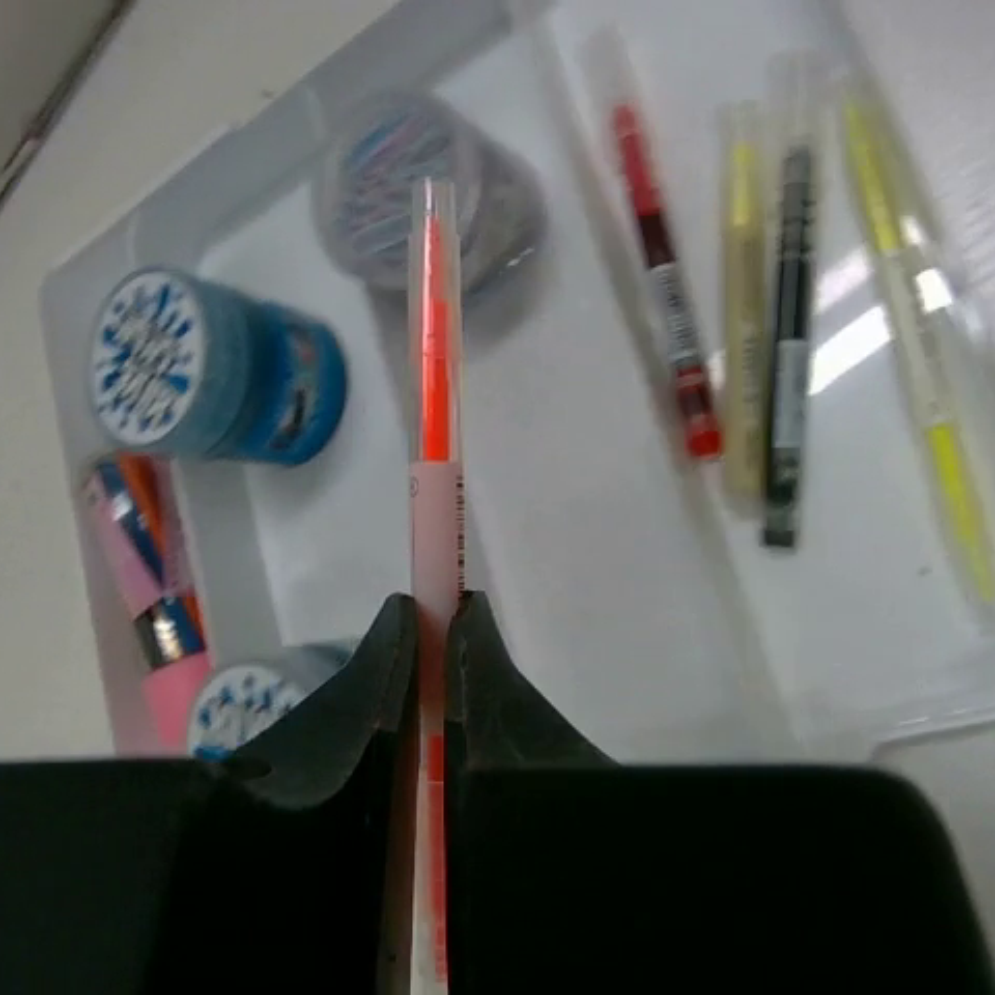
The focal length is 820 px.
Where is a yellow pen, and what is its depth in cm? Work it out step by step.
Location: (867, 166)
Opposite edges: (846, 86), (987, 611)
Size in pixels = sqrt((987 - 846)^2 + (611 - 86)^2) = 544 px
True size: about 15.1 cm
Distance from the camera = focal length * true size / size in pixels = 820 * 15.1 / 544 = 22.8 cm
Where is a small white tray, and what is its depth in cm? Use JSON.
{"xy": [687, 643], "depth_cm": 24.9}
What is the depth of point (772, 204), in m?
0.241
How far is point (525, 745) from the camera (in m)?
0.079
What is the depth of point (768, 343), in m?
0.237
